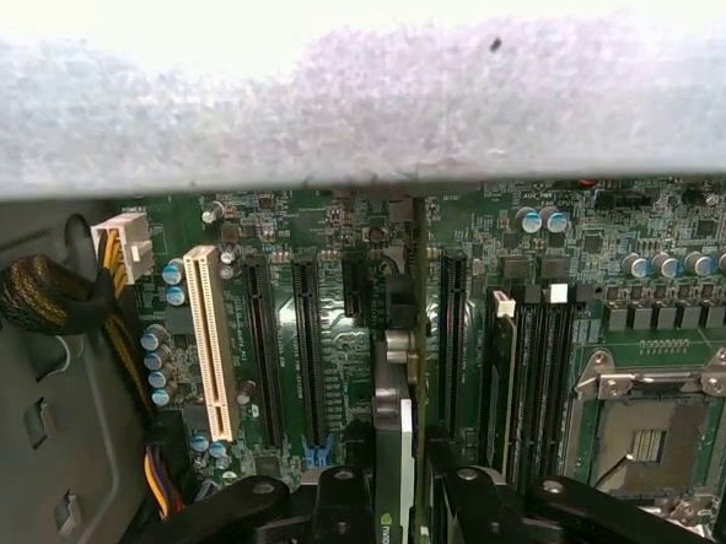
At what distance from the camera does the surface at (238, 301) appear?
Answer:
20.8 centimeters, roughly.
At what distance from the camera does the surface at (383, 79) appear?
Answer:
3.9 centimeters, roughly.
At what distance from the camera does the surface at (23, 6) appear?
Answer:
3.8 centimeters, roughly.
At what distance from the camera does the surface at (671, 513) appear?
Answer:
23.6 centimeters, roughly.
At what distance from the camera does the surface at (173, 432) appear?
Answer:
21.5 centimeters, roughly.
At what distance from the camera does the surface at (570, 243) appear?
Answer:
19.8 centimeters, roughly.
